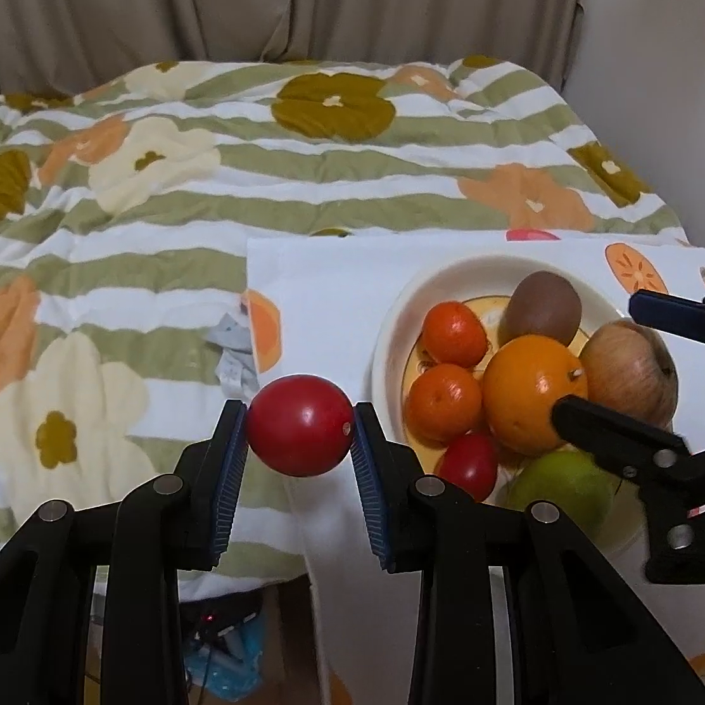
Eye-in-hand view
Suppose a caption reads 'the green fruit at (564, 478) appears on the right side of the small red tomato at (300, 418)'. Is the caption correct?
yes
Suppose the image were accidentally flipped top-to-bottom. On which side of centre would the green fruit at (564, 478) then be, right or left?
right
